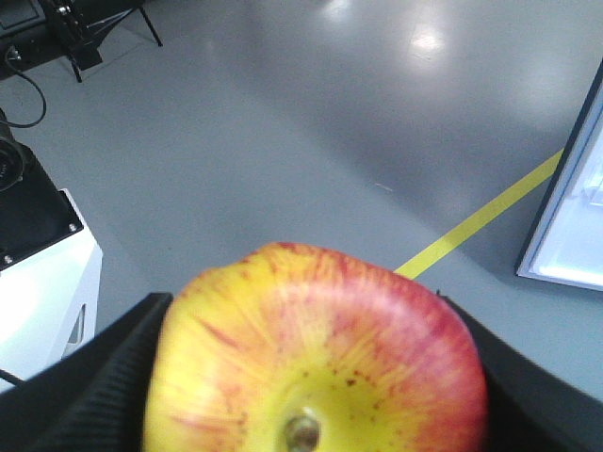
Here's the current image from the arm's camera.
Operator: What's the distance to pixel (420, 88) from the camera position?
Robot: around 6.7 ft
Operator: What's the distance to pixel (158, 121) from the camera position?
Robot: around 6.6 ft
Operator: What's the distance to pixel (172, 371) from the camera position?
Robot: around 0.3 ft
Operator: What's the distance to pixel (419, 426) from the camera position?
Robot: around 0.3 ft
